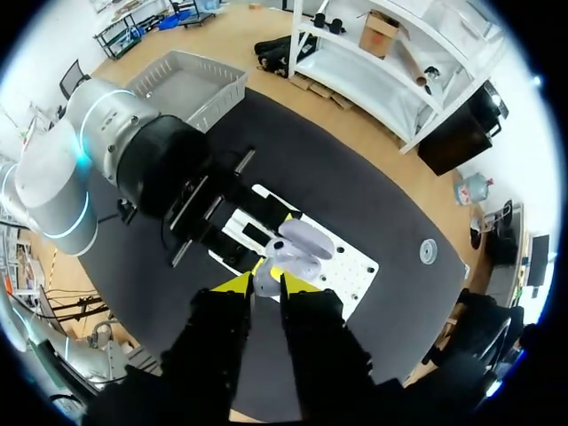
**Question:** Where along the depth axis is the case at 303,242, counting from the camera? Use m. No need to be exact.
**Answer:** It's roughly 0.14 m from the lens.

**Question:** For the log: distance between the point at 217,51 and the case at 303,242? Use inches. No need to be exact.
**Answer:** Best guess: 90 in.

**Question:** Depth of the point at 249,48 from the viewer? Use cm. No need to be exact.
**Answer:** Roughly 148 cm from the viewpoint.

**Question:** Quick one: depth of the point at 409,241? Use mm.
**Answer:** The depth is 341 mm.

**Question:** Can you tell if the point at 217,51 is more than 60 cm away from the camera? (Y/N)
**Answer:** Y

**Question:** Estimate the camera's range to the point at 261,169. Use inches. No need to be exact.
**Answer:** 14 in, roughly.

